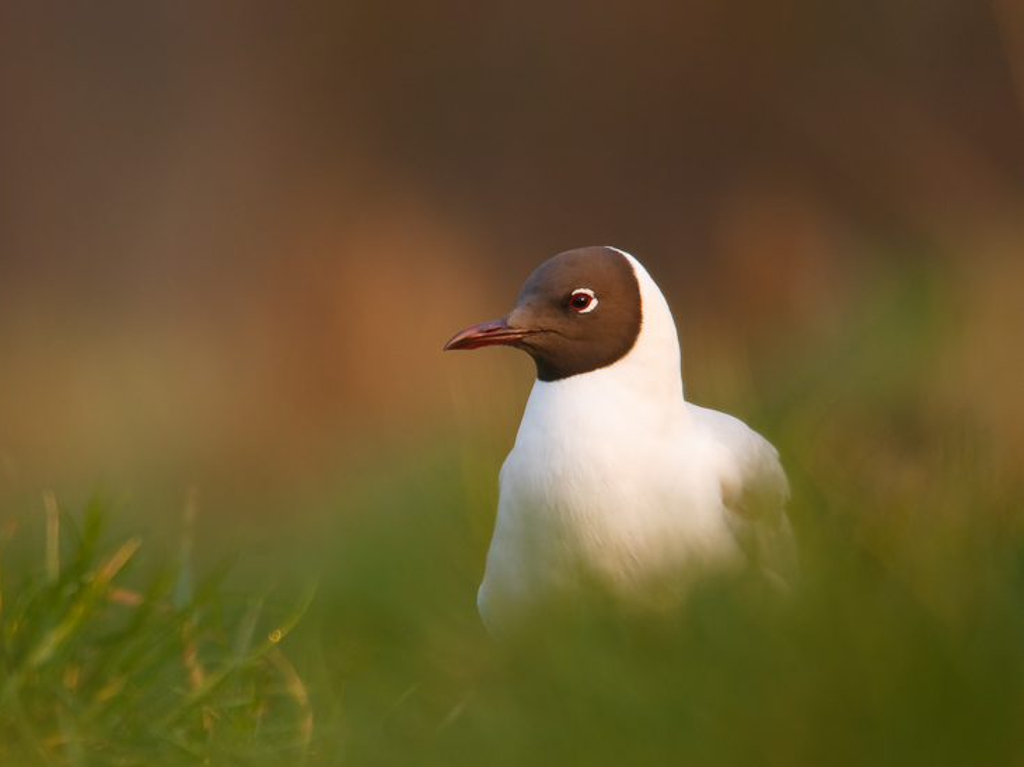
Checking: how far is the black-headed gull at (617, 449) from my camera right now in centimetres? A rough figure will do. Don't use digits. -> eighty-six centimetres
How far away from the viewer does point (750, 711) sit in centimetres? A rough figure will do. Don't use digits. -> sixty-four centimetres
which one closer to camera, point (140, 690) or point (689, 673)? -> point (689, 673)
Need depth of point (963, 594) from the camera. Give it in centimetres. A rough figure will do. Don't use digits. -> sixty-six centimetres
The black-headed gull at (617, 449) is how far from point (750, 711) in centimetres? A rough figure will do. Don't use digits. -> twenty-three centimetres
